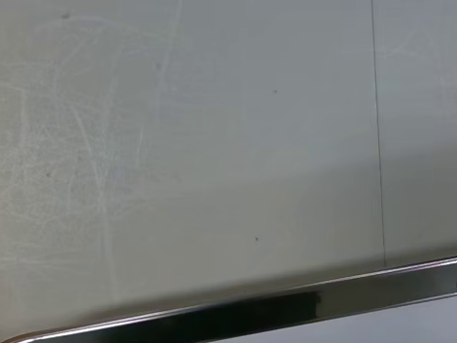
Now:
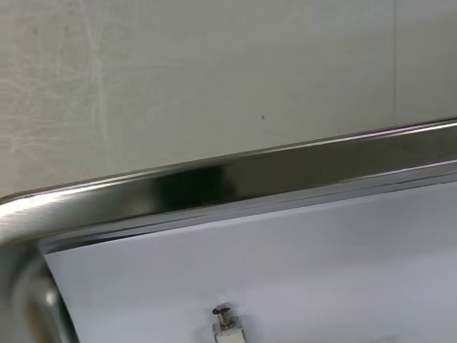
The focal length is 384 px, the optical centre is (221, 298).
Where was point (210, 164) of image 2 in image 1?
[202, 304]
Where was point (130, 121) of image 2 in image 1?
[133, 246]
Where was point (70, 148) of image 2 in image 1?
[78, 270]
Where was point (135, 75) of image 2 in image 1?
[137, 207]
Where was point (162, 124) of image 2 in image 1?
[162, 248]
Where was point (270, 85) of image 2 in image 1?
[262, 212]
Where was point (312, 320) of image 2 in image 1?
out of view
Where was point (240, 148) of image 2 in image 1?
[235, 266]
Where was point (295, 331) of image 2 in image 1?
out of view
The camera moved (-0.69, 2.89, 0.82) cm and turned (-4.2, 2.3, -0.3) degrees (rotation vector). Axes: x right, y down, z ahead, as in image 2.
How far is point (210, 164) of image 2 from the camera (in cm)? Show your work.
In image 1: (202, 304)
Lens distortion: small
With the camera's turn undone = (202, 304) rotated by (4.2, -2.3, 0.3) degrees = (187, 276)
Disparity in y = 276 - 164 = 112 px
Pixels from centre = 276 - 298 = -22 px
Depth = (focal length * move down - pixels from centre * move ahead) / disparity = (384 * 2.89 - (-22) * 0.82) / 112 = (1109.76 - (-18.04)) / 112 = 1127.8 / 112 = 10.1 cm
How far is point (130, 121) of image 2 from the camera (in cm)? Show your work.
In image 1: (133, 246)
Lens distortion: small
With the camera's turn undone = (133, 246) rotated by (4.2, -2.3, 0.3) degrees = (116, 216)
Disparity in y = 216 - 121 = 95 px
Pixels from centre = 216 - 298 = -82 px
Depth = (focal length * move down - pixels from centre * move ahead) / disparity = (384 * 2.89 - (-82) * 0.82) / 95 = (1109.76 - (-67.24)) / 95 = 1177 / 95 = 12.4 cm
